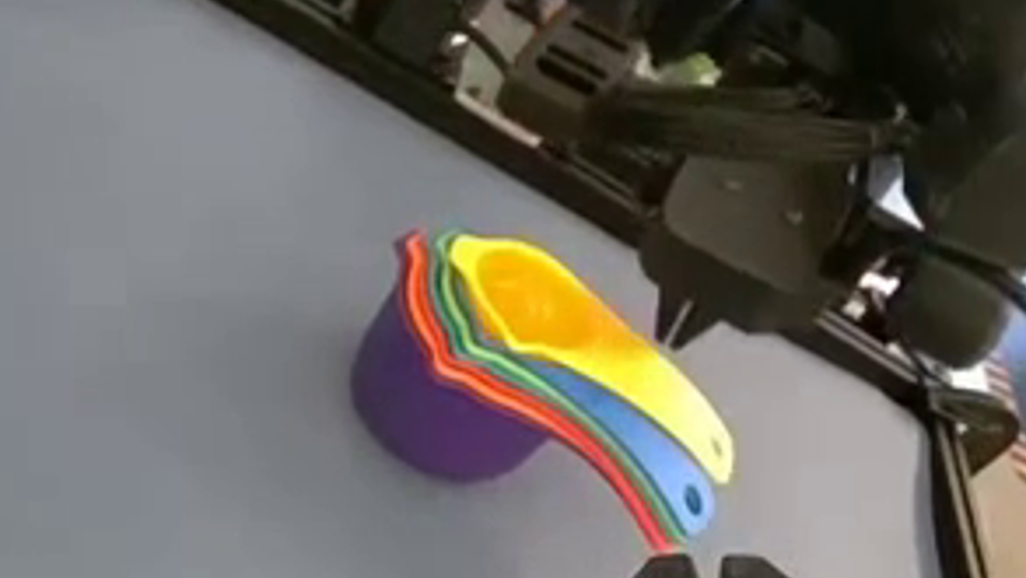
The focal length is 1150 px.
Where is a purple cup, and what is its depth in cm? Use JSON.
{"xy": [456, 436], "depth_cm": 41.3}
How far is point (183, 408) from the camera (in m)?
0.383
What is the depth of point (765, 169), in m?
0.329
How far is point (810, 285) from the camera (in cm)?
32.0
